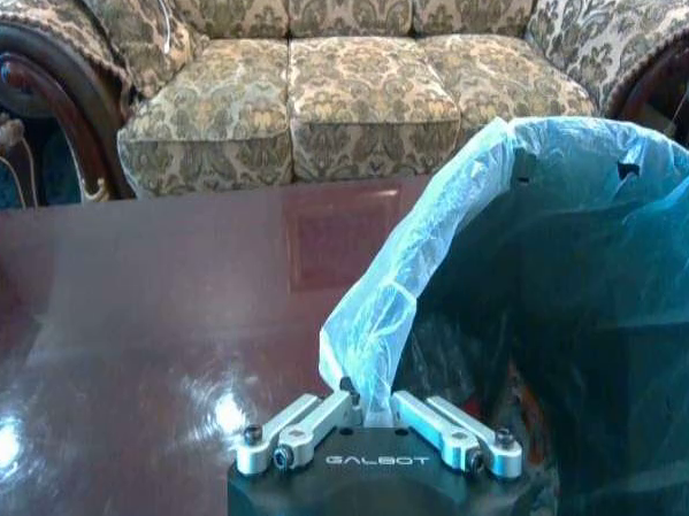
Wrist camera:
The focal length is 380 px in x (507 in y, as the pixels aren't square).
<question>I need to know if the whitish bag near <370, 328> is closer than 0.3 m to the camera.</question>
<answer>yep</answer>
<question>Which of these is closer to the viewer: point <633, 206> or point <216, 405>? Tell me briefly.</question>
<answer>Closer: point <633, 206></answer>
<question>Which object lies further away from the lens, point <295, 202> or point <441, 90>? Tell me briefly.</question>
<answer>Point <441, 90>, I'd say.</answer>
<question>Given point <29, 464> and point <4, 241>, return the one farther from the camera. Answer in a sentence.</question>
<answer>It would be point <4, 241>.</answer>
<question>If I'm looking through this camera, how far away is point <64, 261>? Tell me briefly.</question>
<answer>Somewhere near 0.688 m.</answer>
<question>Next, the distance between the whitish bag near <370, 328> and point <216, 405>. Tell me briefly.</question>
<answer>Roughly 0.394 m.</answer>
